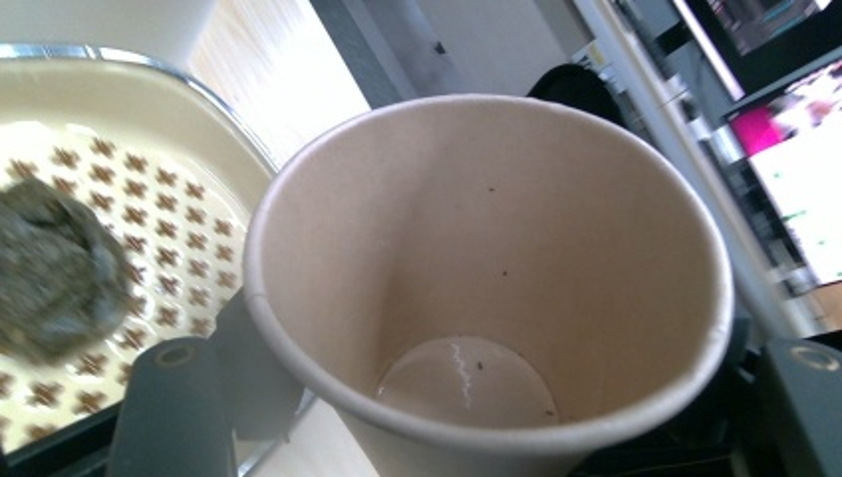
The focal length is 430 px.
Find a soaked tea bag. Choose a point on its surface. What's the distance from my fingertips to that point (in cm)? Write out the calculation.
Where the fingertips would meet: pixel (454, 263), depth ~ 11.2 cm
Soaked tea bag: pixel (62, 259), depth ~ 12.7 cm
Ahead = object depth - fingertip depth = 12.7 - 11.2 = 1.5 cm
Right of the fingertips ~ -11.5 cm
Down from the fingertips ~ 0.0 cm
Total distance = sqrt(ahead**2 + right**2 + down**2) = sqrt(1.5**2 + (-11.5)**2 + 0.0**2) = 11.6 cm
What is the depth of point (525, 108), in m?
0.095
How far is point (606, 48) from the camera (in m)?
1.227
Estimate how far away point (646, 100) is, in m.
1.198
